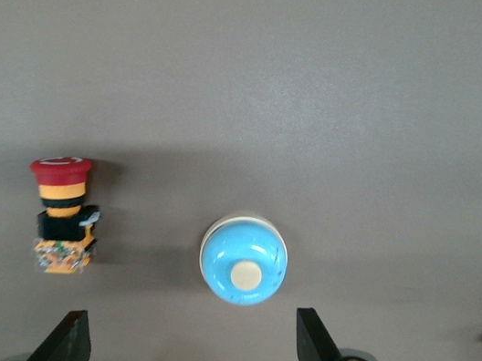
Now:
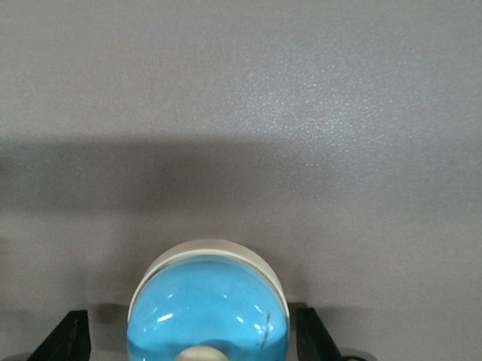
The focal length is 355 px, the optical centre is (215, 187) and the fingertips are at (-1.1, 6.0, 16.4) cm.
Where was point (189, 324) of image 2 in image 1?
[238, 251]
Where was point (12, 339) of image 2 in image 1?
[128, 268]
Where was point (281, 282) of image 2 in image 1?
[283, 236]
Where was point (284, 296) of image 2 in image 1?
[283, 246]
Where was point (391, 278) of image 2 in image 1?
[342, 236]
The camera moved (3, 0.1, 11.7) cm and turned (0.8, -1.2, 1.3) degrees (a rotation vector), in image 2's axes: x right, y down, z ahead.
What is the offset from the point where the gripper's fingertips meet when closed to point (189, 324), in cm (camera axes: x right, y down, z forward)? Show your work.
In image 1: (238, 251)
Lens distortion: small
With the camera's turn undone = (238, 251) rotated by (-0.8, 1.2, -1.3) degrees = (247, 256)
Shift in y = 256 − 324 = -68 px
Pixels from centre = 256 − 187 = 69 px
Depth = (focal length × move down − pixels from centre × move ahead) ÷ shift = (355 × 0.1 − 69 × 11.7) ÷ (-68) = (35.5 − 807.3) ÷ (-68) = -771.8 ÷ (-68) = 11.3 cm
Right of the camera = (x − centre x) × depth ÷ focal length = (189 − 215) × 11.3 ÷ 355 = -0.8 cm
Down from the camera = (y − centre y) × depth ÷ focal length = (324 − 187) × 11.3 ÷ 355 = 4.4 cm
From the fingertips = (right, down, depth) − fingertips = (-0.8, 4.4, 11.3) − (-1.1, 6.0, 16.4) = (0.3, -1.6, -5.1) cm
Between the fingers? no
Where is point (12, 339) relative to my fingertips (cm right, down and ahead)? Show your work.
In image 1: (128, 268)
Lens distortion: small
With the camera's turn undone = (128, 268) rotated by (-0.8, 1.2, -1.3) degrees = (137, 275)
Shift in x = 137 − 12 = 125 px
Pixels from centre = 137 − 215 = -78 px
Depth = (focal length × move right − pixels from centre × move ahead) ÷ shift = (355 × 3 − (-78) × 11.7) ÷ 125 = (1065 − (-912.6)) ÷ 125 = 1977.6 ÷ 125 = 15.8 cm
Right of the camera ≈ -9.2 cm
Down from the camera ≈ 6.9 cm
From the fingertips = (right, down, depth) − fingertips = (-9.2, 6.9, 15.8) − (-1.1, 6.0, 16.4) = (-8.1, 0.9, -0.6) cm
Between the fingers? no
